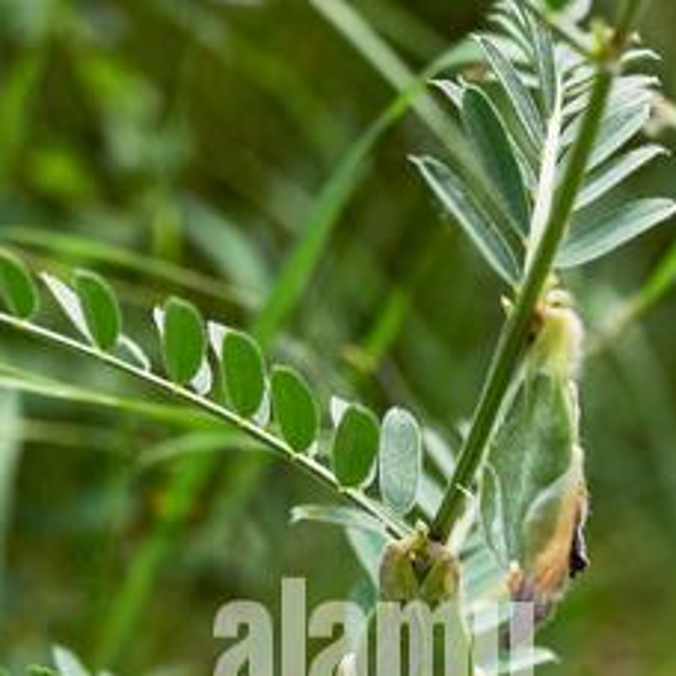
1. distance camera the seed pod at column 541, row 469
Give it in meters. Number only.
0.339
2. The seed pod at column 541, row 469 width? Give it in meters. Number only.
0.009
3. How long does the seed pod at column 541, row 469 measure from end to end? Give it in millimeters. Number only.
30
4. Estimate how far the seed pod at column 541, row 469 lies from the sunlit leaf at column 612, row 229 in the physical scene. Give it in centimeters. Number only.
4.2
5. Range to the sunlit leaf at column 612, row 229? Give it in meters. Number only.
0.370
